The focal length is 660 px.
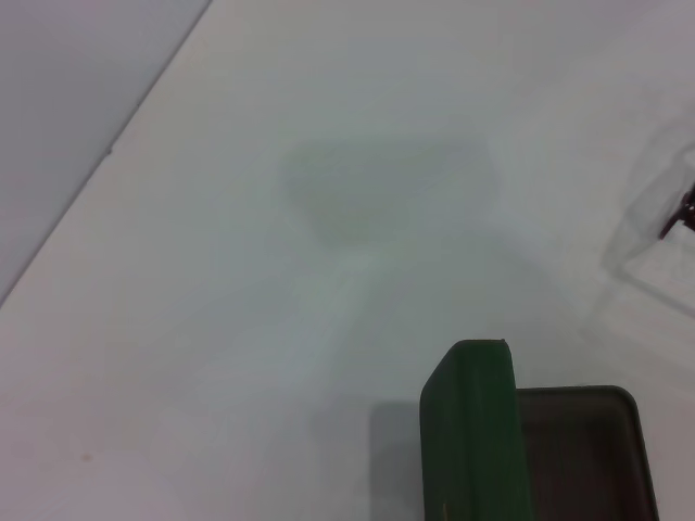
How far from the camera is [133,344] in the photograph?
0.297m

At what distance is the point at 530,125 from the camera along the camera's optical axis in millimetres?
327

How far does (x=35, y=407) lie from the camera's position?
0.948 feet

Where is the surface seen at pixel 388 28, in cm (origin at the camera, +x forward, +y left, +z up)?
(36.4, -2.6, 12.9)

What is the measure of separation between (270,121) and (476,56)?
113 millimetres

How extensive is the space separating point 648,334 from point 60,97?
0.906ft

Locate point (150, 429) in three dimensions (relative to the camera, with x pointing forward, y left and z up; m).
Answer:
(0.280, 0.080, -0.070)

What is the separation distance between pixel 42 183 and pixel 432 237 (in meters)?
0.184

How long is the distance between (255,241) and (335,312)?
0.053 m

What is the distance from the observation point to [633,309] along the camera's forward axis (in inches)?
11.08

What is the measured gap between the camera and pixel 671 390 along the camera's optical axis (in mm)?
265

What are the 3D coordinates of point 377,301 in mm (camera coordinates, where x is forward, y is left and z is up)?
(295, -17, -17)

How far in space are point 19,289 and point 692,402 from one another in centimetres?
29.7

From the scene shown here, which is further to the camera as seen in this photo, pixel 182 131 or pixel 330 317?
pixel 182 131

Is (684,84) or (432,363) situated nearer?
(432,363)

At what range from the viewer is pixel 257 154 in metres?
0.335

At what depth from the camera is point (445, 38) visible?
1.171 ft

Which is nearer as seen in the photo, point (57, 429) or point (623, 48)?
point (57, 429)

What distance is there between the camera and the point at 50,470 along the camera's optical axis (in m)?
0.277

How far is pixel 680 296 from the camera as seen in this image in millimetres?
282

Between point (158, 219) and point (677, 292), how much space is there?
238 millimetres
